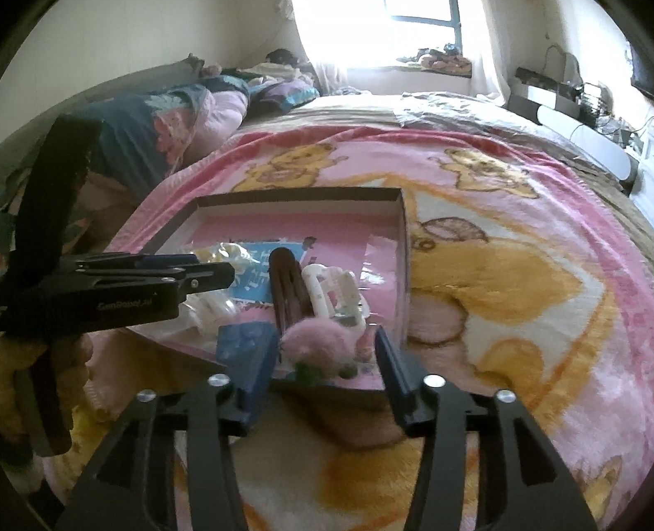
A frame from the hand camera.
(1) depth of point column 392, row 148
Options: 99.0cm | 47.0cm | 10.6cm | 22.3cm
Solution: 47.0cm
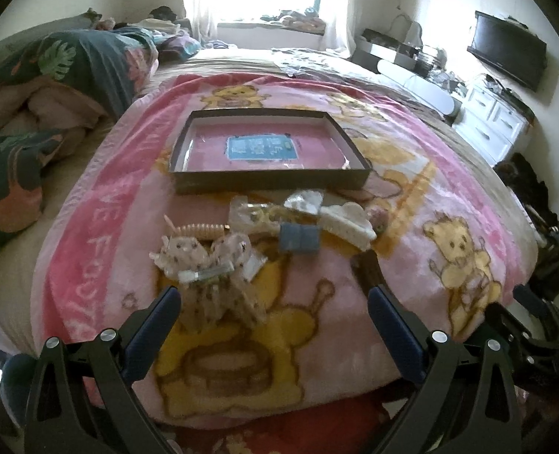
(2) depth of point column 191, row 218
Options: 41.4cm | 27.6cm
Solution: 27.6cm
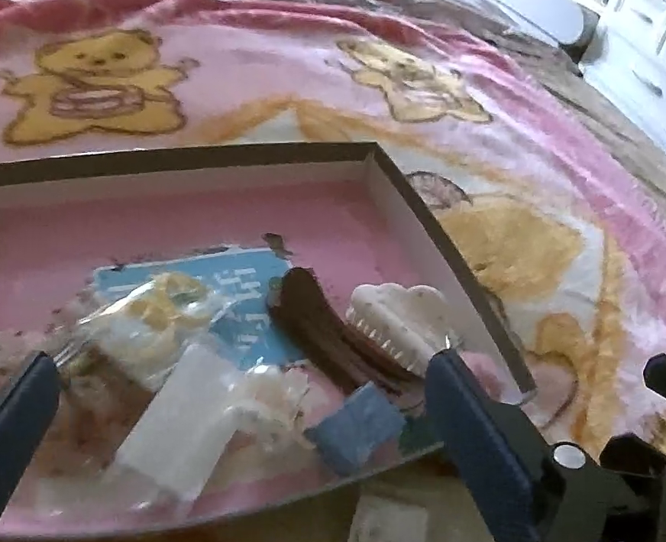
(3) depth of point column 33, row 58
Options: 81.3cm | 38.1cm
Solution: 38.1cm
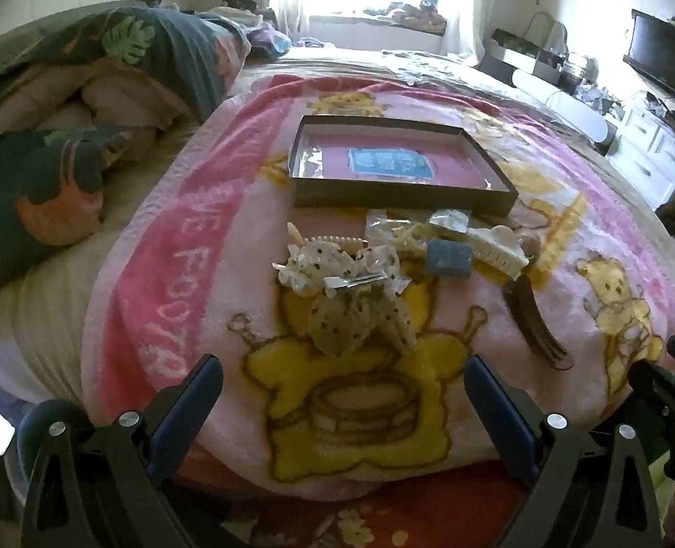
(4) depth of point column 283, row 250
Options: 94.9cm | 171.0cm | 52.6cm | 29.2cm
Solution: 29.2cm
